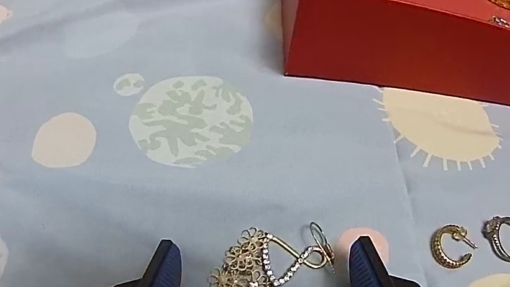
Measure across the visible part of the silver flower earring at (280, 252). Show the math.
True span ≈ 4.3 cm
Opposite edges: (209, 280), (325, 235)
Apparent span = √((325 − 209)² + (280 − 235)²) = 124 px
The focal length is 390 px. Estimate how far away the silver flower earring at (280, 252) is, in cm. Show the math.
Depth = focal length × true span / apparent span = 390 × 4.3 / 124 = 13.5 cm
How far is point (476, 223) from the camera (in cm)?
14.2
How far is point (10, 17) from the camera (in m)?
0.19
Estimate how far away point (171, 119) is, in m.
0.16
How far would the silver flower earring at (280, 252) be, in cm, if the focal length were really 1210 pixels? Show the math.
Depth = focal length × true span / apparent span = 1210 × 4.3 / 124 = 42.0 cm
